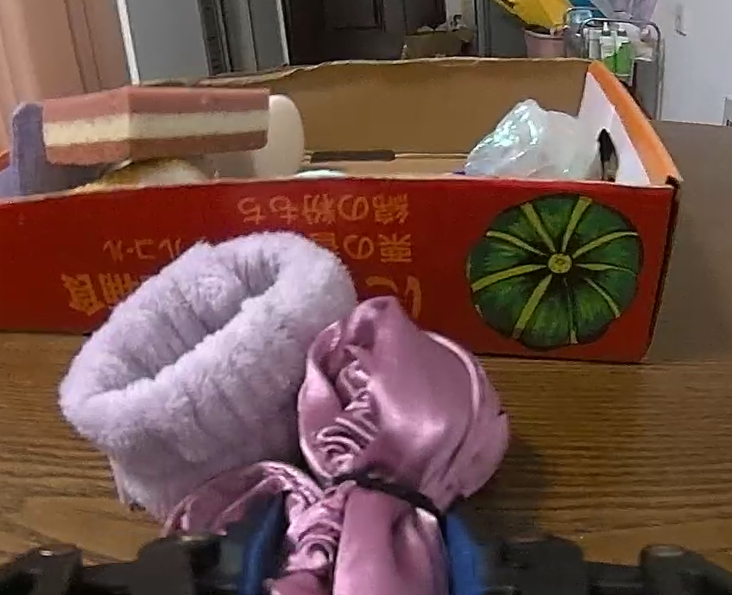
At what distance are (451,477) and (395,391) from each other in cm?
2.1

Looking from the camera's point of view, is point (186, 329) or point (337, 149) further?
point (337, 149)

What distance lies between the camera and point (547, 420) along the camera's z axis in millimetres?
200

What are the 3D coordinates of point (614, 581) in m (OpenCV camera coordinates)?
(0.037, 0.041, 0.083)

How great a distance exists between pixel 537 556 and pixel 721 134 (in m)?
0.492

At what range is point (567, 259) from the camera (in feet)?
0.662

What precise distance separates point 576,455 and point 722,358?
0.083m

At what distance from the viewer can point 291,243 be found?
0.200 m

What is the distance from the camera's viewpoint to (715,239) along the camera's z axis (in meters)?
0.301

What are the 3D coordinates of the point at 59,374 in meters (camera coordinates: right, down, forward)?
(-0.128, 0.030, 0.246)

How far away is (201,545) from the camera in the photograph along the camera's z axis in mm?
93

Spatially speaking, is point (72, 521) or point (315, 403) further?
point (72, 521)

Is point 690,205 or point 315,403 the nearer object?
point 315,403

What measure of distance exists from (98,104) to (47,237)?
0.064 m

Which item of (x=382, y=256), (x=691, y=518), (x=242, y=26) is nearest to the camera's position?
(x=691, y=518)

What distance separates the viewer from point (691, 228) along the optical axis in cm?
31.3

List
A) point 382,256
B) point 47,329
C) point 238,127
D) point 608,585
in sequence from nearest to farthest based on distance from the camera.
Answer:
1. point 608,585
2. point 382,256
3. point 47,329
4. point 238,127

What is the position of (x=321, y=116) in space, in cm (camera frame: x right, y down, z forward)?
(-3.0, -12.3, 42.4)

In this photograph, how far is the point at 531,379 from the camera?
0.217 meters

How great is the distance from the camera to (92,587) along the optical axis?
3.15 inches

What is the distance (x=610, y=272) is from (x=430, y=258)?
0.060m

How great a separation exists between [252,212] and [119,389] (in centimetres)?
8.2

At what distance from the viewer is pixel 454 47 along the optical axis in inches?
152.01
